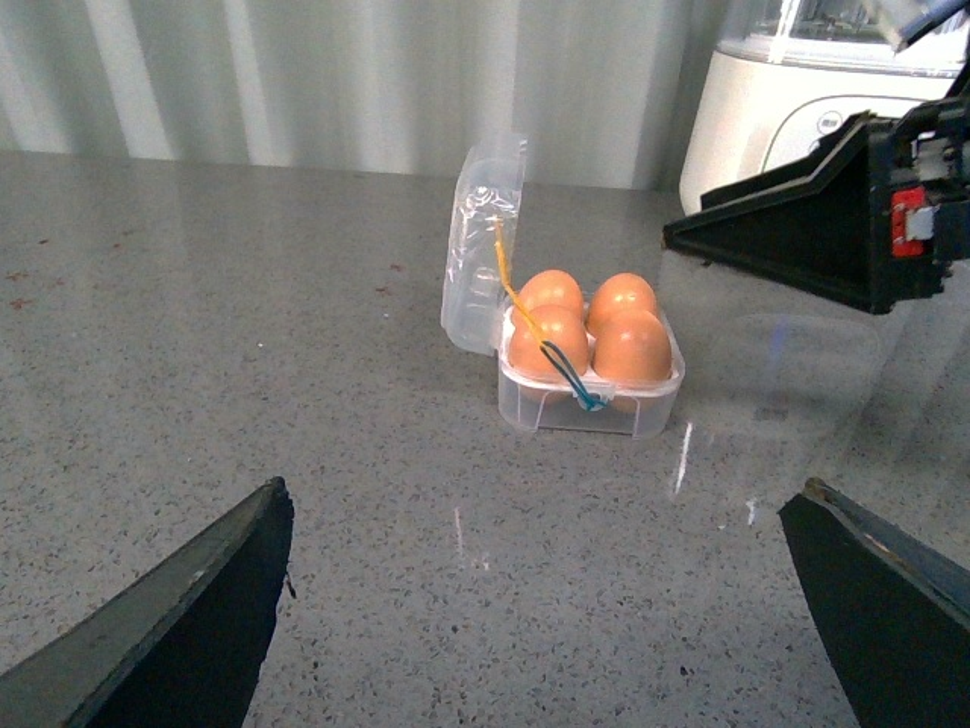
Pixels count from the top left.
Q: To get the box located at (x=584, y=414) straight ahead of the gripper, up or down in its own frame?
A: down
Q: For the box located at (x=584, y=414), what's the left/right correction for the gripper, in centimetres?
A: right 4.4 centimetres
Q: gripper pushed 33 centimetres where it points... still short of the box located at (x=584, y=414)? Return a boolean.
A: false
